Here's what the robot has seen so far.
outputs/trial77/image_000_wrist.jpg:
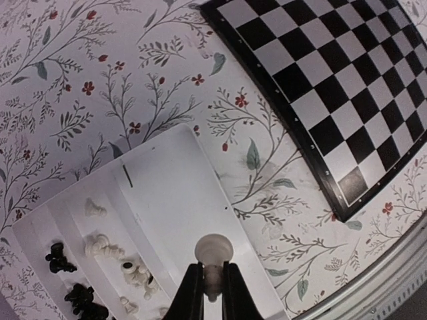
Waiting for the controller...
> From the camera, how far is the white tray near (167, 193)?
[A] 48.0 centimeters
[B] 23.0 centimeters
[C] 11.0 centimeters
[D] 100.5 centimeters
[B]
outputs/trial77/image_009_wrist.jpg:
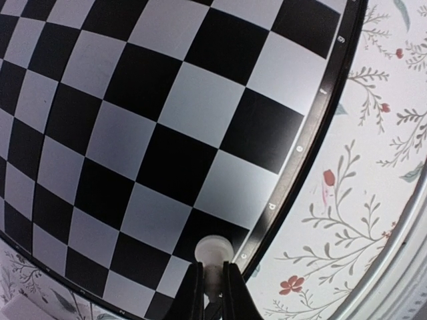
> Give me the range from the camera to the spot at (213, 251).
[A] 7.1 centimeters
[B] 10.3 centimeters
[B]
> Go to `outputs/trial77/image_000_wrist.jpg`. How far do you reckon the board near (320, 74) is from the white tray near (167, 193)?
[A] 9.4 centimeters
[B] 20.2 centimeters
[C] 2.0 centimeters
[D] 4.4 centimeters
[B]
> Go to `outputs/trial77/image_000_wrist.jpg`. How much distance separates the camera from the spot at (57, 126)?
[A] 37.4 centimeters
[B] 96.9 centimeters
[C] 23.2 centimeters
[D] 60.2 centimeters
[C]
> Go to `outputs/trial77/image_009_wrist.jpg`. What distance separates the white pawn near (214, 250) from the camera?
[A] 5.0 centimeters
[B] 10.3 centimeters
[B]
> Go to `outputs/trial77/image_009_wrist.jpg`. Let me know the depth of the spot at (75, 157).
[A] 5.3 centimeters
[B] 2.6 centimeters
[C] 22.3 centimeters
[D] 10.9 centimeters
[D]
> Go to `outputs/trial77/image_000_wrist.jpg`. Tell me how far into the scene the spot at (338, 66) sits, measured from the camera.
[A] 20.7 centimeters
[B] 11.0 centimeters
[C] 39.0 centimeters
[A]
